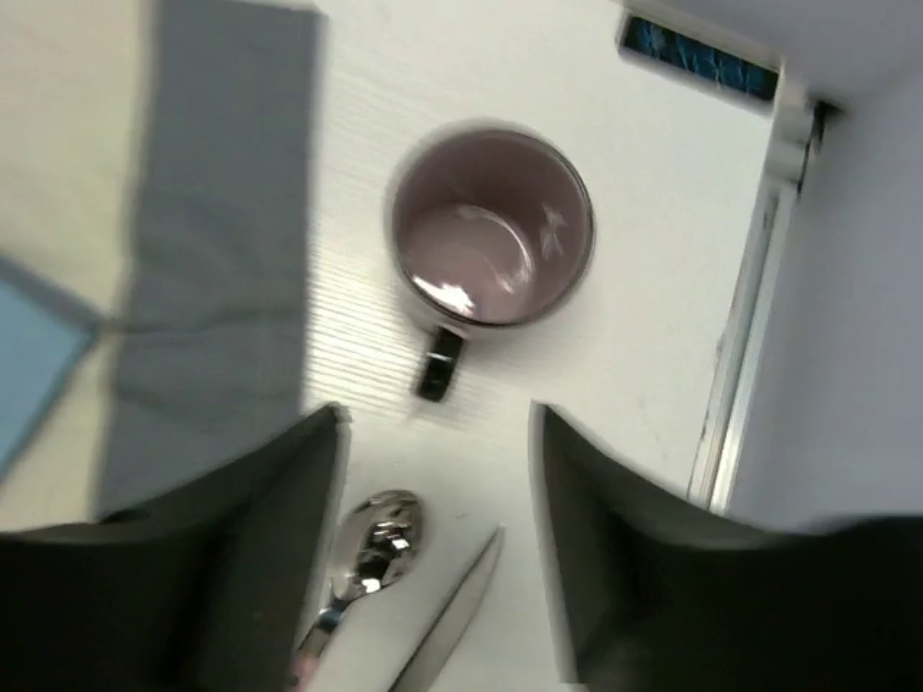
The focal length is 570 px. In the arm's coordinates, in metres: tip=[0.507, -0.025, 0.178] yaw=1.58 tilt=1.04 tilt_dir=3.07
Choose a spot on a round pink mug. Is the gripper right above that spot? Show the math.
Round pink mug: at (491, 232)
Spot straight below the gripper: (410, 427)
Gap right in the image ≈ 0.044 m
Gap up in the image ≈ 0.111 m
Image right, in the arm's axes = (cos(yaw), sin(yaw)) = (cos(1.58), sin(1.58)) = (-0.009, 1.000)
Image up, in the arm's axes = (-sin(yaw), cos(yaw)) = (-1.000, -0.009)
Move = gap right × image right + gap up × image up = 0.044 × (-0.009, 1.000) + 0.111 × (-1.000, -0.009) = (-0.111, 0.043) m
New position = tip + move = (0.507, -0.025) + (-0.111, 0.043) = (0.396, 0.018) m
Length of the move = √((-0.111)² + 0.043²) = 0.119 m
Lined up (within 0.02 m)? 0.119 ≥ 0.02, so no
